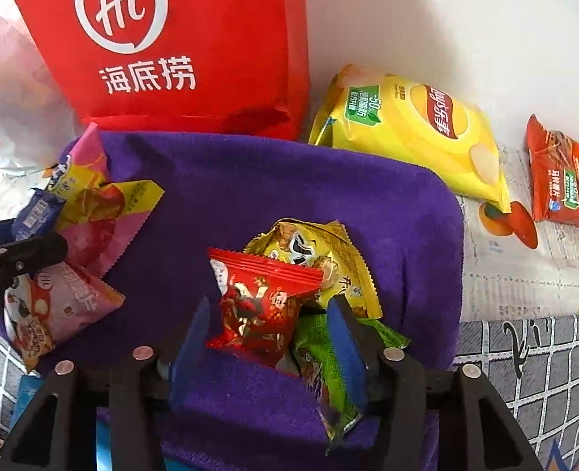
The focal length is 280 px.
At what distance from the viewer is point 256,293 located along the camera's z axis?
12.4 cm

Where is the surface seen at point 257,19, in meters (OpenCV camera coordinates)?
(-0.015, -0.116, 0.115)

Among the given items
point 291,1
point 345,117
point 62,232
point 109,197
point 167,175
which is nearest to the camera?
point 291,1

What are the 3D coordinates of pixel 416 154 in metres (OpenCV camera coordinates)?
(0.096, -0.060, 0.185)

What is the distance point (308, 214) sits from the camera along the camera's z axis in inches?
7.61

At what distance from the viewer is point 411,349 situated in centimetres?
13.4

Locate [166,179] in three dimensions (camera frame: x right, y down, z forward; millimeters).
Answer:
(-102, -46, 210)

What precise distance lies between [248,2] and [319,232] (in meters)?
0.13

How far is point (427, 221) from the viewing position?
0.17 meters

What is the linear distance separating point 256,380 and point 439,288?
11.8 centimetres

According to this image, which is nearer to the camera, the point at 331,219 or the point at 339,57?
the point at 331,219

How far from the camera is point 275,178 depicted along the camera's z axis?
0.20 m

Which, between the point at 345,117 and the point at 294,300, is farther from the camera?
the point at 345,117

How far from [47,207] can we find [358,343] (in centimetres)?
18.4

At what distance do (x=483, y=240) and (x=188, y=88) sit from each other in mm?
256

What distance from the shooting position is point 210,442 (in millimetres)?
118

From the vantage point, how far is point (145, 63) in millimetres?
147

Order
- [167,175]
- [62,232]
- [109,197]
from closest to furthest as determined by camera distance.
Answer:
[62,232] < [109,197] < [167,175]

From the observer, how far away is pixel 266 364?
0.13 meters

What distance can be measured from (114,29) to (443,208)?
0.26m

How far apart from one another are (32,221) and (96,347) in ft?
0.31

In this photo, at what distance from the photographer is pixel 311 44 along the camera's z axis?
0.22 m

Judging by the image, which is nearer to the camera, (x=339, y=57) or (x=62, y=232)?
(x=62, y=232)
